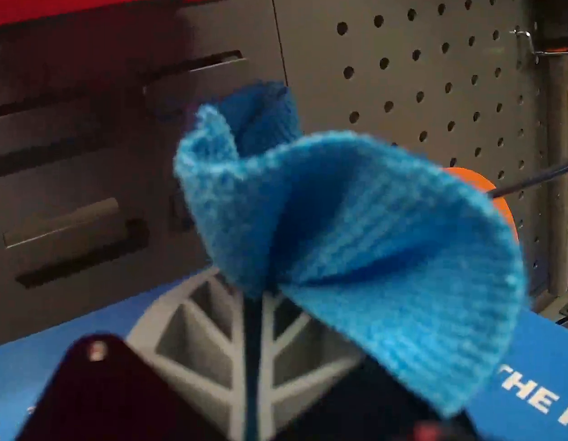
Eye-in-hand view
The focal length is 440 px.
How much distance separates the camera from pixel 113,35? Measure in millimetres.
165 mm
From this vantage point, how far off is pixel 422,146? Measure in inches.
11 in
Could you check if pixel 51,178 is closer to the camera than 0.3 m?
yes
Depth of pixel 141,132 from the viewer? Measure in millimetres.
184 mm
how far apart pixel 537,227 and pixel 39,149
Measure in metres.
0.37 m
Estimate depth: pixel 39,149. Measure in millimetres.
166 mm
